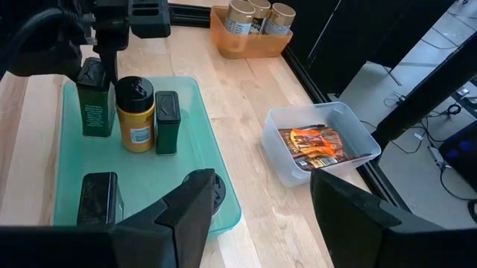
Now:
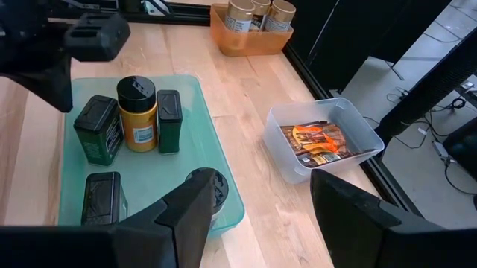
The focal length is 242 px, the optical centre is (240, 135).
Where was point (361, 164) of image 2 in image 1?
[357, 169]
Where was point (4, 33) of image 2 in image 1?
moved
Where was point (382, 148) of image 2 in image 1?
[379, 152]
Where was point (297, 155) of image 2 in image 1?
[294, 158]
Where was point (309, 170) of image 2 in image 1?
[307, 173]
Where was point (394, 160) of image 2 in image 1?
[391, 165]
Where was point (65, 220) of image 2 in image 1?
[60, 220]
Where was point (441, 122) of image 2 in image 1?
[437, 127]
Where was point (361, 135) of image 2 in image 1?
[358, 140]
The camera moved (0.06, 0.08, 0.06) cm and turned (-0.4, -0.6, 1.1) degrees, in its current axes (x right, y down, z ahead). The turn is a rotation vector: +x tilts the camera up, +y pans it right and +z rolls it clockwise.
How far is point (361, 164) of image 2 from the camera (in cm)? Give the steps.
Match in image 1: (357, 169)
Lens distortion: small
With the camera's turn undone = (357, 169) rotated by (0.4, 0.6, -1.1) degrees = (361, 165)
Shift in y = 165 − 164 = 1 px, too small to triangulate
Depth by eye ≈ 45.8 cm
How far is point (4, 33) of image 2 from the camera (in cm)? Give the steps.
Match in image 1: it moved, so can't triangulate
Depth by eye ≈ 17.6 cm
